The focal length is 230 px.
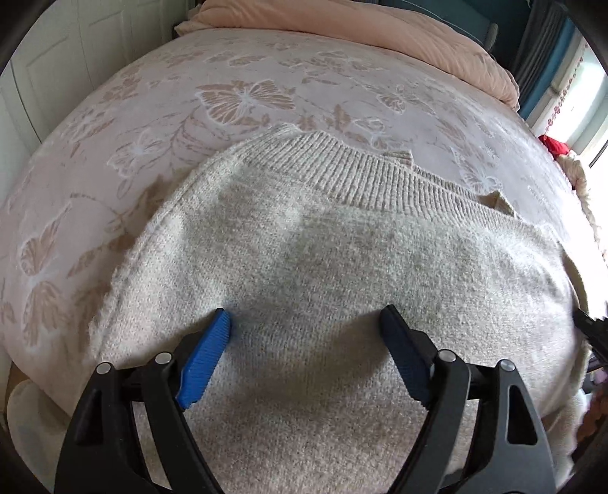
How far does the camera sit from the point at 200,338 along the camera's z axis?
0.079 meters

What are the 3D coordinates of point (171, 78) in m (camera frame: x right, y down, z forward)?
(-0.215, -0.275, 0.261)

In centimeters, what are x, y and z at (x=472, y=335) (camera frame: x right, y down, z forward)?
(9.9, 5.1, 10.3)

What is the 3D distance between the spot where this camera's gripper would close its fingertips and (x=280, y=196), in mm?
66

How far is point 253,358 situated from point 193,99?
29.7 centimetres

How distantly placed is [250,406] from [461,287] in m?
0.132

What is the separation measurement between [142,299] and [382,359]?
4.56 inches

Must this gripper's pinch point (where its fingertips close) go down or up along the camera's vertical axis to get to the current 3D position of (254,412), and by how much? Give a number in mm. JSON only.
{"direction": "down", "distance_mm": 37}

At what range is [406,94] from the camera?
0.339 meters

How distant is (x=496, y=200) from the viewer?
0.667ft

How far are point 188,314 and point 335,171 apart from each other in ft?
0.425

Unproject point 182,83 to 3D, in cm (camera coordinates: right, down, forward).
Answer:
(-18.3, -24.9, 25.4)

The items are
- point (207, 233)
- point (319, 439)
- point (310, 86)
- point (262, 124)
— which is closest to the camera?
point (319, 439)

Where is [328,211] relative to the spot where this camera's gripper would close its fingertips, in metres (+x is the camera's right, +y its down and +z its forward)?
(0.015, -0.056, 0.007)

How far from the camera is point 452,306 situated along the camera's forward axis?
111 millimetres

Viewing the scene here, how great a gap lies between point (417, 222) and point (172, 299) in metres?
0.150

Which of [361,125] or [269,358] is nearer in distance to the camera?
[269,358]

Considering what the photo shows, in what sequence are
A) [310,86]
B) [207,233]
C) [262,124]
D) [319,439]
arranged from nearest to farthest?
[319,439] → [207,233] → [262,124] → [310,86]

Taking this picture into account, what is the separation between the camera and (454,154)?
25.9 cm

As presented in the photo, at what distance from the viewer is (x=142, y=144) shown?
0.180 m

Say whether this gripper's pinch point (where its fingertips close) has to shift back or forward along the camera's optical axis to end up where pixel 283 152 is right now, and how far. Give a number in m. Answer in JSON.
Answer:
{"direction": "forward", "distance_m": 0.024}

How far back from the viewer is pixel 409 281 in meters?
0.117

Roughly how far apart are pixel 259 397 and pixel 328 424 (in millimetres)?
32

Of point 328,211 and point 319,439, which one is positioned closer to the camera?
point 319,439

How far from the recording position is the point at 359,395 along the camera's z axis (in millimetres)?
87

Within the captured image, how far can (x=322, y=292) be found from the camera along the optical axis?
11.0 centimetres

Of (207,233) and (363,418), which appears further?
(207,233)
